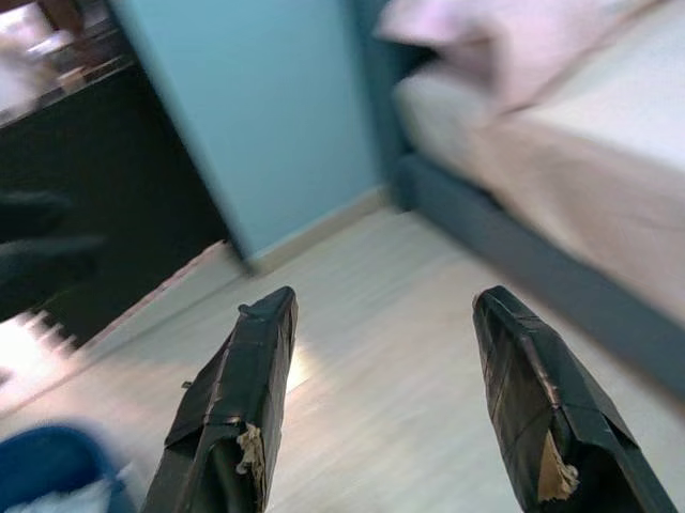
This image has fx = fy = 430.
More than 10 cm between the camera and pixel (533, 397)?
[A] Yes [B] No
[B]
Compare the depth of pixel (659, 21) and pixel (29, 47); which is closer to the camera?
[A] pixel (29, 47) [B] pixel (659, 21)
[B]
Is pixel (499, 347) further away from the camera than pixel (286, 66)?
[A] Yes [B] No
[B]
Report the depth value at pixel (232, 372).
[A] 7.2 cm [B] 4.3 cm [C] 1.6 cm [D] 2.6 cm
[A]
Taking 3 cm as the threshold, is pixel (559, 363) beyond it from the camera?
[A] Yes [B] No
[A]
